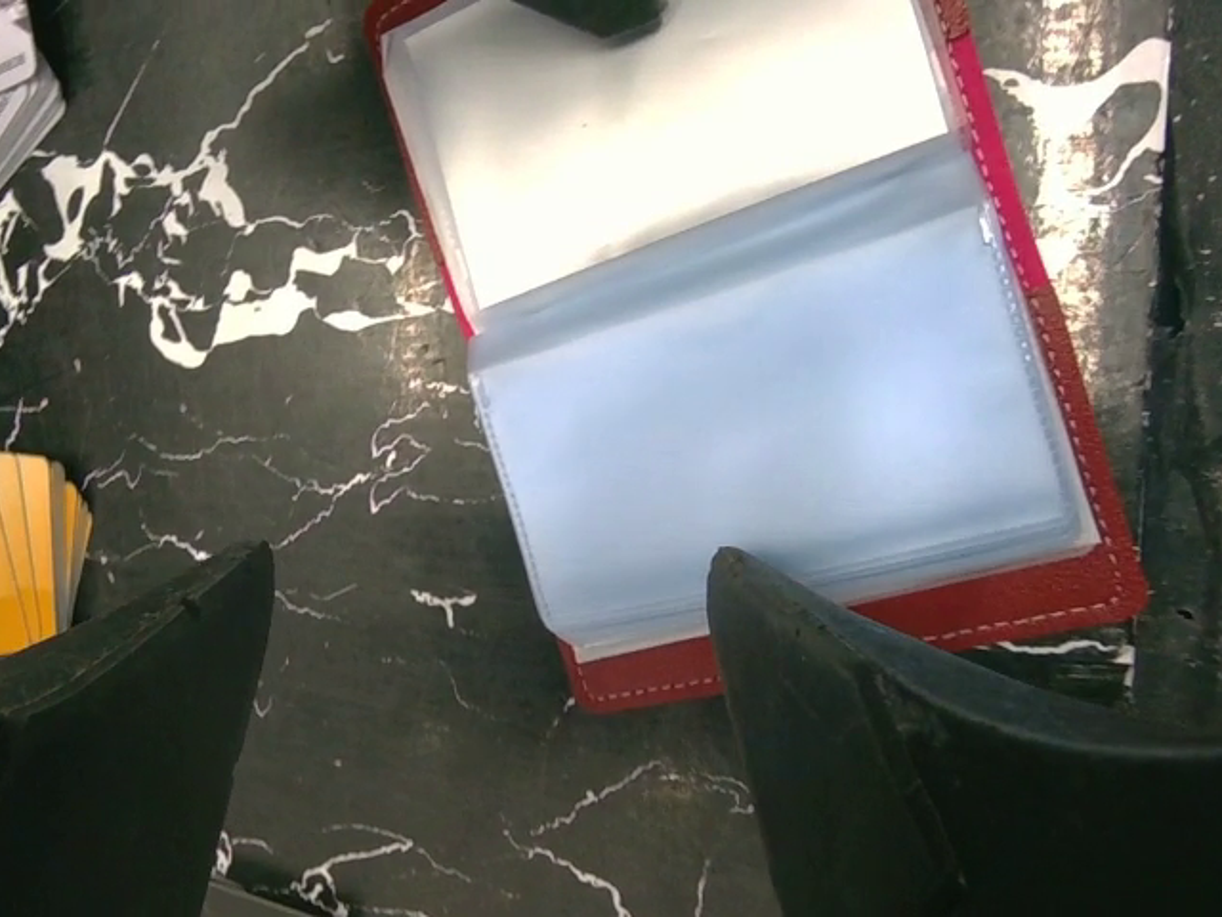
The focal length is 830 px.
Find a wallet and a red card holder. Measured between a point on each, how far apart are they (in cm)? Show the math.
Wallet: pixel (774, 373), depth ≈ 15.0 cm
Red card holder: pixel (1083, 591), depth ≈ 13.9 cm
Offset in the image plane ≈ 6.2 cm
Depth offset = 15.0 - 13.9 = 1.1 cm
Distance = √(offset in the image plane² + depth offset²) = √(6.2² + 1.1²) = 6.3 cm
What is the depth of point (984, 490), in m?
0.14
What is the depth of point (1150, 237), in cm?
13.3
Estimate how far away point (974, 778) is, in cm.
6.6
